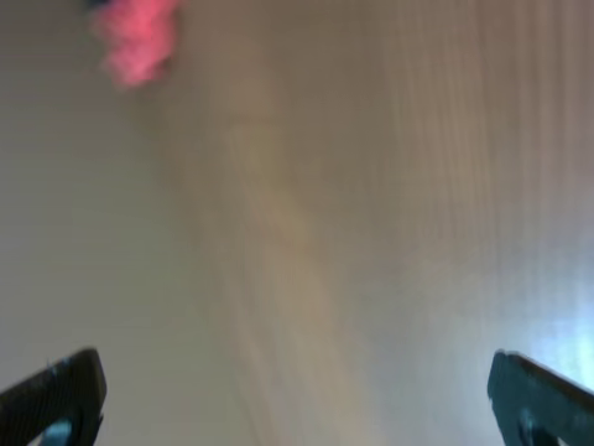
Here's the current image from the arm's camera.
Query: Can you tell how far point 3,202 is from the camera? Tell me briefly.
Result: The camera is separated from point 3,202 by 506 mm.
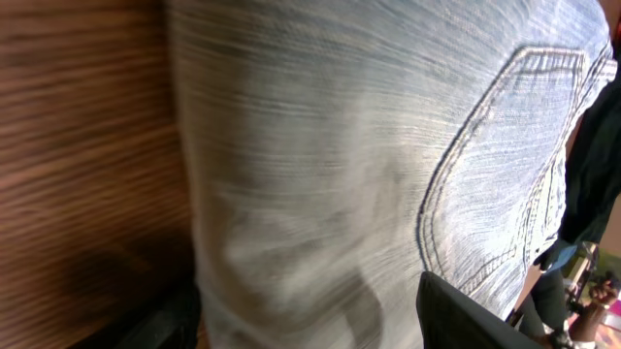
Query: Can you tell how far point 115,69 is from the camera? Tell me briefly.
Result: The camera is separated from point 115,69 by 67 mm.
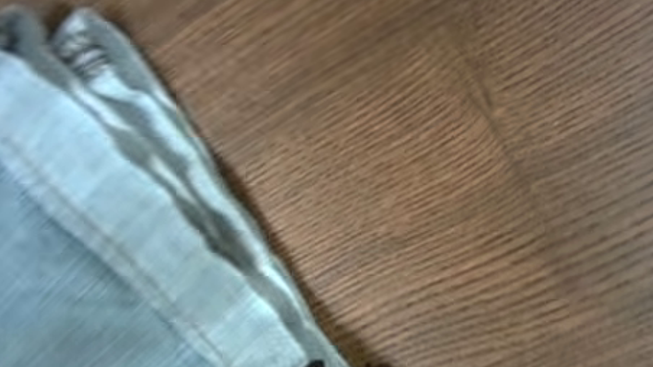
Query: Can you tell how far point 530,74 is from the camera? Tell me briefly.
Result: The camera is separated from point 530,74 by 139 mm.
